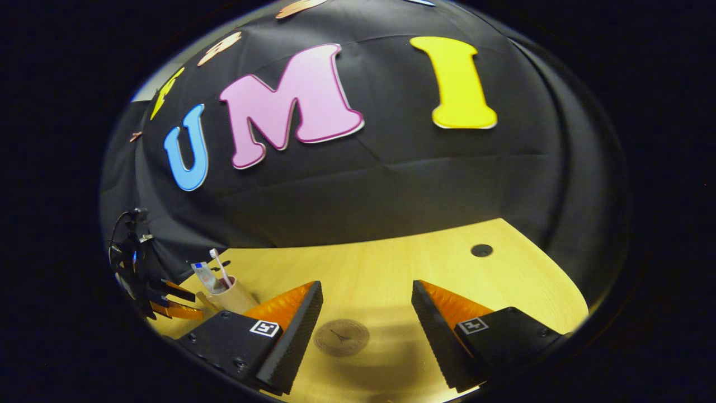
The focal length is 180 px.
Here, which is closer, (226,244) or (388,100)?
(388,100)

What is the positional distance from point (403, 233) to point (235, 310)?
45.7 cm

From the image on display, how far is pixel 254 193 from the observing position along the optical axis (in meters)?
0.452

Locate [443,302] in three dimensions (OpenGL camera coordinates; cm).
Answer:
(5.8, -7.4, -9.6)

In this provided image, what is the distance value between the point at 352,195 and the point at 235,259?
20.79 inches

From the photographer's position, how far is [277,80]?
0.956 ft

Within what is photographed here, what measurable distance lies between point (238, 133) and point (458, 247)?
64.0 cm

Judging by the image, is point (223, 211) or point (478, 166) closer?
point (478, 166)

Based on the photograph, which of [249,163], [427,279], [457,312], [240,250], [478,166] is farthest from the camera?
[240,250]

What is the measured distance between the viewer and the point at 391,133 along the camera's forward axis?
34.6cm

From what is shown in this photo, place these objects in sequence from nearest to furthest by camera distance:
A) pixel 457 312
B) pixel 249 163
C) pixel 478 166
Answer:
pixel 457 312
pixel 478 166
pixel 249 163

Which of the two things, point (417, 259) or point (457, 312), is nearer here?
point (457, 312)

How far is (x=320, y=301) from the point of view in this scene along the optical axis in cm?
13.2

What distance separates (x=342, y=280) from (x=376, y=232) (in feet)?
0.584

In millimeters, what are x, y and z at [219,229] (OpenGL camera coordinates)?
(-568, -106, -564)

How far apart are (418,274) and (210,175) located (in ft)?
2.200

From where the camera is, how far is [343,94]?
1.019 ft

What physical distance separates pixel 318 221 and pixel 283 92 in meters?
0.393

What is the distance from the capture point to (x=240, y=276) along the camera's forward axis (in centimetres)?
41.8

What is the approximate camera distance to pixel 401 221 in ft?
1.480

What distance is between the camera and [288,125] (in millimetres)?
346

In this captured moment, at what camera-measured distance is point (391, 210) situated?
43.7cm

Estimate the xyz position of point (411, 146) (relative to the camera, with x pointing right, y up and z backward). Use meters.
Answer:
(0.113, 0.146, -0.354)
